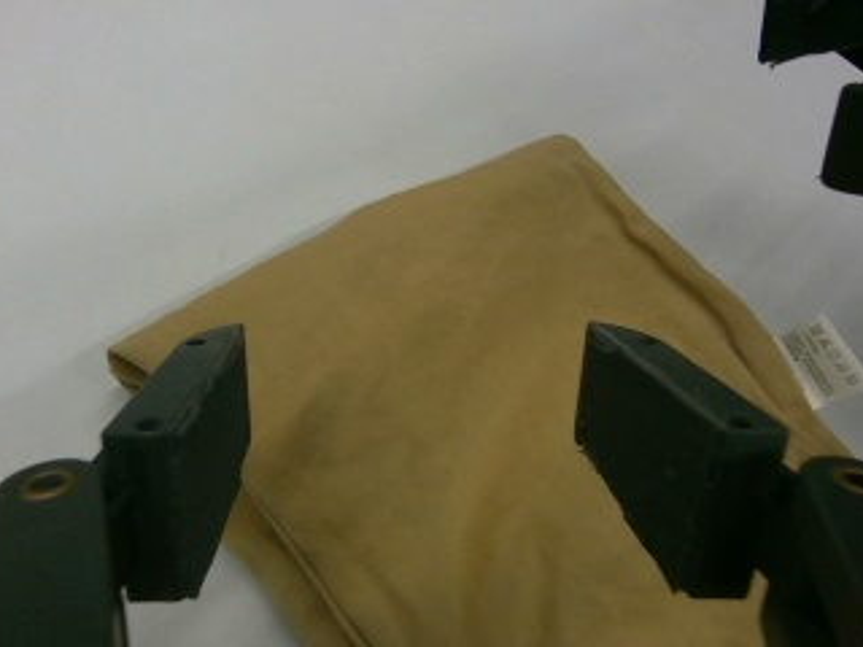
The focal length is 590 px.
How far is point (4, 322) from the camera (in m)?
0.160
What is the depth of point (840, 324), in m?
0.240
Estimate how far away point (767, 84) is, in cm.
31.9
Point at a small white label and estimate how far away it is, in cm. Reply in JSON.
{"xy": [826, 362], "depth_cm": 17.8}
